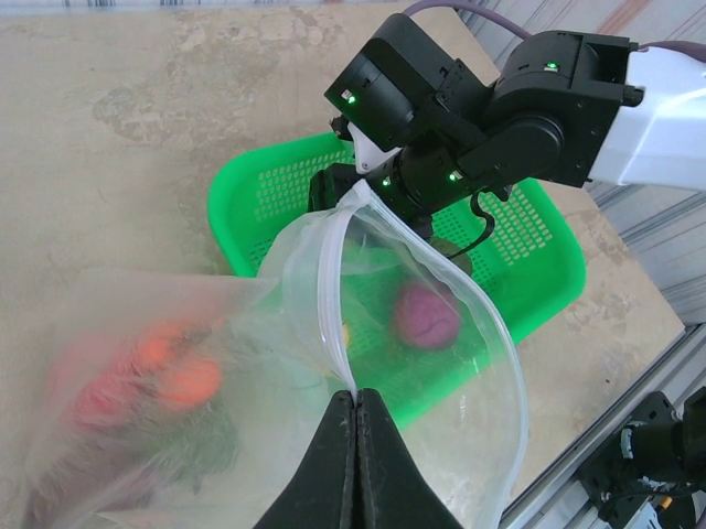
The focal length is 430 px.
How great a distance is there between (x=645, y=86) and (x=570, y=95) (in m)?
0.035

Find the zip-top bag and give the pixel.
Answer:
(276, 331)

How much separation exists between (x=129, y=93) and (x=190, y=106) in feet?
0.212

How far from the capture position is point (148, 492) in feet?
1.020

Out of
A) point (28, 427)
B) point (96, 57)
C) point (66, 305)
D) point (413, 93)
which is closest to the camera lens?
point (413, 93)

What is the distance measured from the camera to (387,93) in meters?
0.278

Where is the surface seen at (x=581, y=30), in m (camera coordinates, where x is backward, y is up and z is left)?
(-0.702, 0.382, -0.385)

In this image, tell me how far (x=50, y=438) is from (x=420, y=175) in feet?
1.090

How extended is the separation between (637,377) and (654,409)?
4.3 centimetres

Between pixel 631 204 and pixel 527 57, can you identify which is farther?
pixel 631 204

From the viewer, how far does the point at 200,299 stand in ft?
1.235

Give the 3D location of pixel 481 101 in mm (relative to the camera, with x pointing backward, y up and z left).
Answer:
(-265, 99, -82)

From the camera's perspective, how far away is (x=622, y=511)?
46.8 cm

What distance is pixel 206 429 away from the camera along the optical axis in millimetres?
332

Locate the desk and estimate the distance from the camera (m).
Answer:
[121, 99], 0.468 m

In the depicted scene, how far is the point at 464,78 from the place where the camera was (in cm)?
26.8

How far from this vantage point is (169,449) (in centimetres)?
32.6

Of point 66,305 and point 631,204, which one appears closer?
point 66,305

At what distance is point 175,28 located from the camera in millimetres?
539
